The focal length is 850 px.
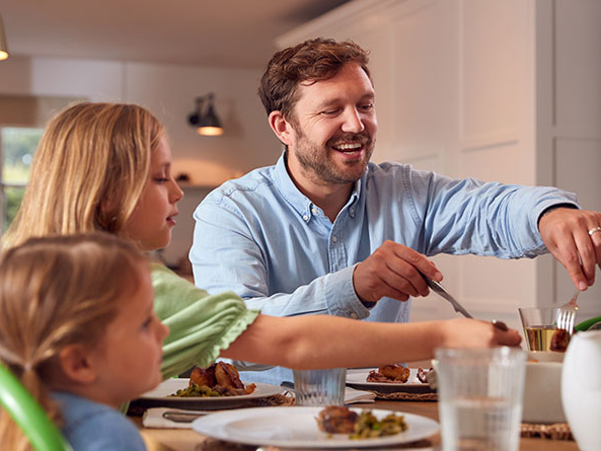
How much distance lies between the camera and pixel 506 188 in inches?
73.8

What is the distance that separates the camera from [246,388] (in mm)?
1302

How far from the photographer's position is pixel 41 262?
84cm

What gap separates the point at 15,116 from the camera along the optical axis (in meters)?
7.60

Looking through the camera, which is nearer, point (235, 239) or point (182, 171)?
point (235, 239)

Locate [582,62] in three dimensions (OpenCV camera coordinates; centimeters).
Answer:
(131, -76, 396)

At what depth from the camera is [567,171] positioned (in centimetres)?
388

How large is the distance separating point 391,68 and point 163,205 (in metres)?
3.96

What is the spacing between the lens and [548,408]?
100cm

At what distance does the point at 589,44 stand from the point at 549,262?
105 centimetres

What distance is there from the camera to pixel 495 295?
13.5ft

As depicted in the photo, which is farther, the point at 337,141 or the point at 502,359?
the point at 337,141

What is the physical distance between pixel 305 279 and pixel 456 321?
33.8 inches

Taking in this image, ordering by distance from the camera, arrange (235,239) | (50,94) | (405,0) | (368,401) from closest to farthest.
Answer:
(368,401) < (235,239) < (405,0) < (50,94)

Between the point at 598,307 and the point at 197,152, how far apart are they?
4885 millimetres

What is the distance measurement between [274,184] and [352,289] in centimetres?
61

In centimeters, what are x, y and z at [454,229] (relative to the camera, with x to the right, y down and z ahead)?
(36, 1, 200)

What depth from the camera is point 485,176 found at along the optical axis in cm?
413

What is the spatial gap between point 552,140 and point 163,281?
307 centimetres

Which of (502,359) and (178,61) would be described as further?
(178,61)

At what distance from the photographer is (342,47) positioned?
205 centimetres

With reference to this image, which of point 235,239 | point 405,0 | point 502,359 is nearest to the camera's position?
point 502,359

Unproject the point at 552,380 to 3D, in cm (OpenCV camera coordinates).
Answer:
(29, 18, 98)
